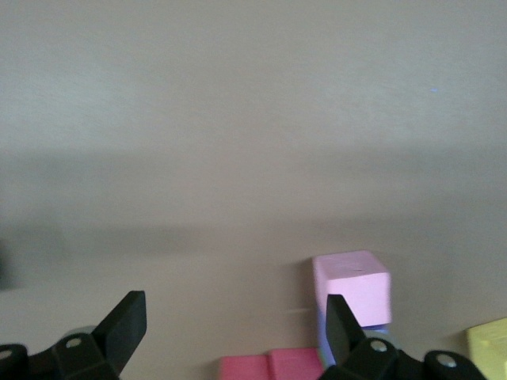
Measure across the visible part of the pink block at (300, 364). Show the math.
True size ≈ 6.0 cm
Edge pixels: (270, 364), (321, 364)
Size in the image = 321 - 270 = 51 px
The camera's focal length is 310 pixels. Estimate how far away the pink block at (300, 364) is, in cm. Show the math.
Depth = focal length · true size / size in the image = 310 · 6.0 / 51 = 36.5 cm
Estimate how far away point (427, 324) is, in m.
0.390
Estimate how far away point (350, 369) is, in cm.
8.8
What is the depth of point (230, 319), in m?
0.375
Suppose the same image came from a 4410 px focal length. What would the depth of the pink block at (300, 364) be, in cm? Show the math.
Depth = focal length · true size / size in the image = 4410 · 6.0 / 51 = 518.8 cm
